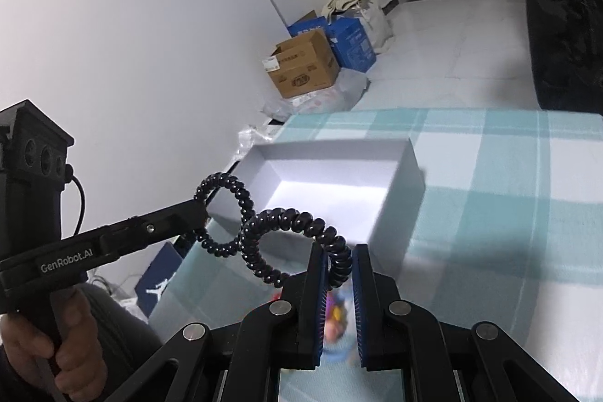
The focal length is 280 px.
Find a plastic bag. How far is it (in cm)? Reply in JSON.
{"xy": [334, 99], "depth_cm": 115.1}
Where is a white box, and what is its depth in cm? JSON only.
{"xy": [367, 186], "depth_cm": 28.1}
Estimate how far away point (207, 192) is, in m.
0.168
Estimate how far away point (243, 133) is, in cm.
115.3
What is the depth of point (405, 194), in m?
0.208
